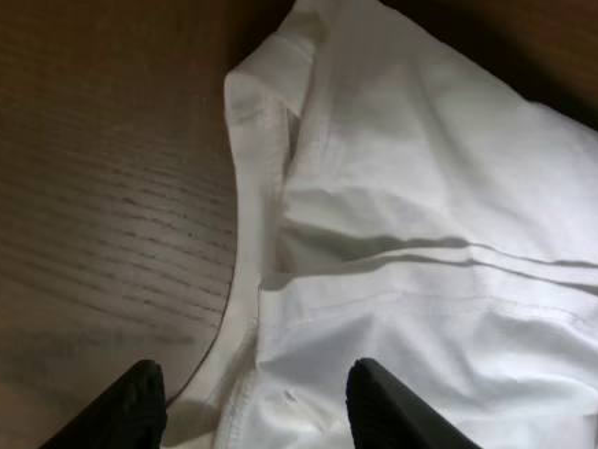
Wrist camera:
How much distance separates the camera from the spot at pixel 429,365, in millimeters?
192
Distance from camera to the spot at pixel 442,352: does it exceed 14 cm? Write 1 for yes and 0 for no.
1
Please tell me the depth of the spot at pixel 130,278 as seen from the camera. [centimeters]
18.4
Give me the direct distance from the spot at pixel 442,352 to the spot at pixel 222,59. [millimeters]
146
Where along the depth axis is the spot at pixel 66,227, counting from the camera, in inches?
6.9
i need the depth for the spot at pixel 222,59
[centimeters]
16.3
